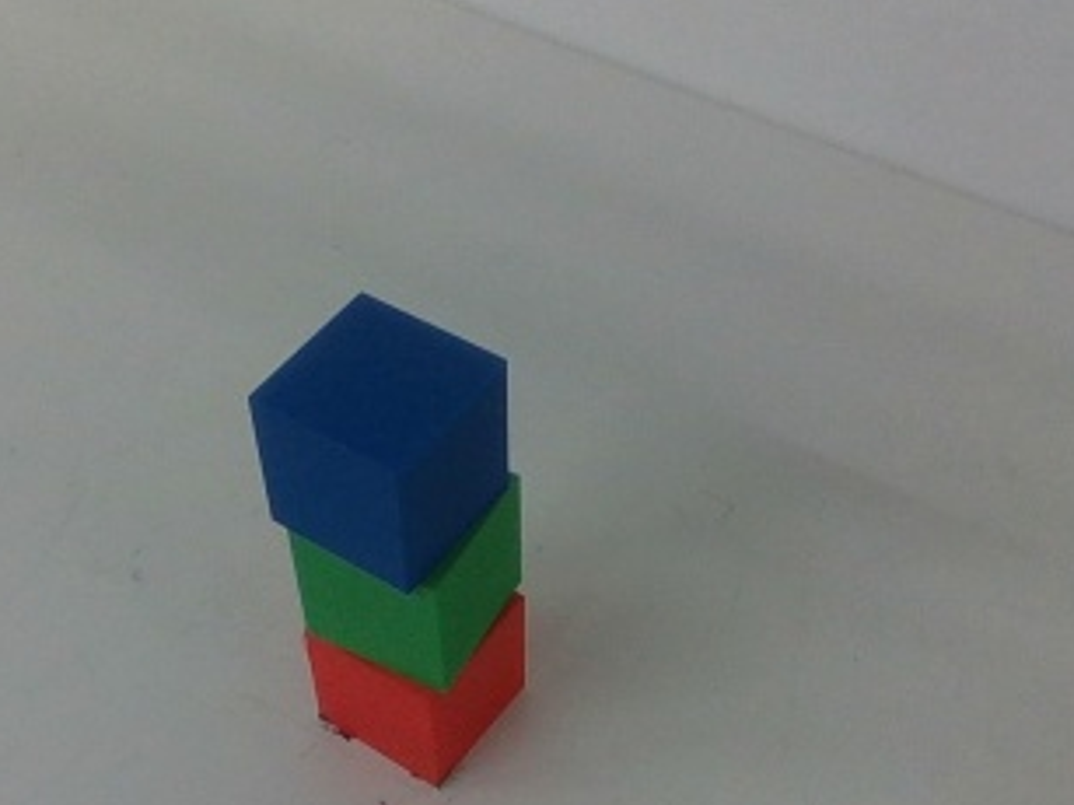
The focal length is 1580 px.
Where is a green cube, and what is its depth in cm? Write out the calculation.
Location: (418, 628)
Opposite edges: (311, 626), (521, 572)
Apparent span = √((521 - 311)² + (626 - 572)²) = 217 px
True span ≈ 6.6 cm
Depth = focal length × true span / apparent span = 1580 × 6.6 / 217 = 48.1 cm
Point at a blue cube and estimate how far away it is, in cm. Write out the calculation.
Location: (379, 411)
Opposite edges: (267, 381), (499, 497)
Apparent span = √((499 - 267)² + (497 - 381)²) = 259 px
True span ≈ 7.4 cm
Depth = focal length × true span / apparent span = 1580 × 7.4 / 259 = 45.1 cm
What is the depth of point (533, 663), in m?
0.542
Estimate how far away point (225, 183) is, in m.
0.695
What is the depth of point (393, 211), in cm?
68.0
